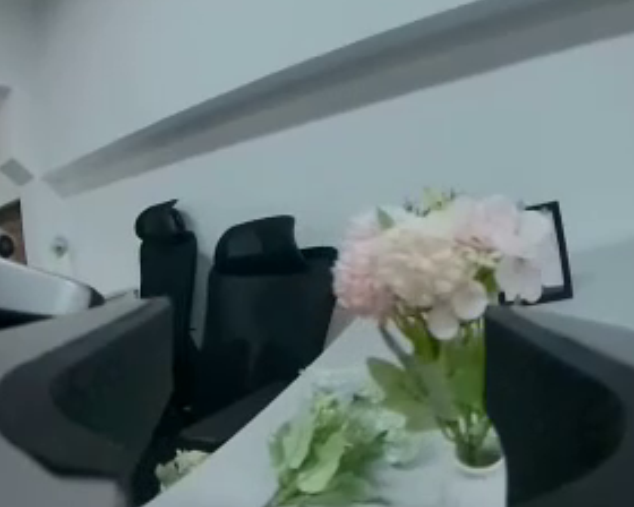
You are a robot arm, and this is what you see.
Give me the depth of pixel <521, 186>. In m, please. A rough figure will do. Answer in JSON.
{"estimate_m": 0.9}
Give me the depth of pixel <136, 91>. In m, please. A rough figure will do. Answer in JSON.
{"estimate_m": 1.3}
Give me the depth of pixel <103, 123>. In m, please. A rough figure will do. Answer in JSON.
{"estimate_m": 1.5}
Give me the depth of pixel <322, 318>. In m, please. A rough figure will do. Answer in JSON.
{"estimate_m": 1.0}
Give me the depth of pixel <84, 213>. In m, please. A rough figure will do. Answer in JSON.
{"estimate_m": 2.0}
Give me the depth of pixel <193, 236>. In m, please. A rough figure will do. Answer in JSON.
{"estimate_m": 1.3}
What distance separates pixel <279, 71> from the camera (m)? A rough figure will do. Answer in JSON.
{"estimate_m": 1.0}
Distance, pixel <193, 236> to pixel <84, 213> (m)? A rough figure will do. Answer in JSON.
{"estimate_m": 1.2}
